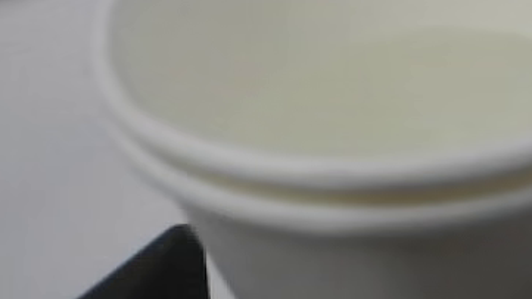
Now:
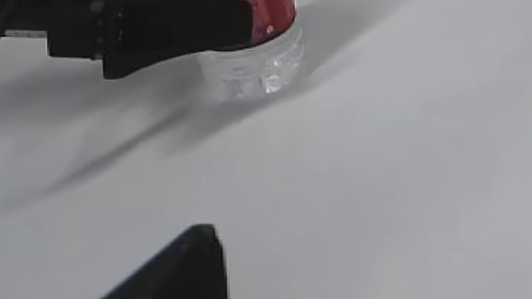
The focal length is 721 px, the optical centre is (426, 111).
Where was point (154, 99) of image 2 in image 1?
out of view
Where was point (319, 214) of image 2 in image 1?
out of view
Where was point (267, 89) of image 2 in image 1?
out of view
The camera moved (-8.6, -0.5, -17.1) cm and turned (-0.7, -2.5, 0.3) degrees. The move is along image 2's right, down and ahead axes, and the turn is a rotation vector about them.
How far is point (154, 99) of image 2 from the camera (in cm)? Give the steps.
Match in image 1: out of view, so can't triangulate
Depth by eye ~ 45.4 cm
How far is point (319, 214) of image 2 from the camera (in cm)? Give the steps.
Match in image 1: out of view, so can't triangulate
Depth by eye ~ 35.1 cm
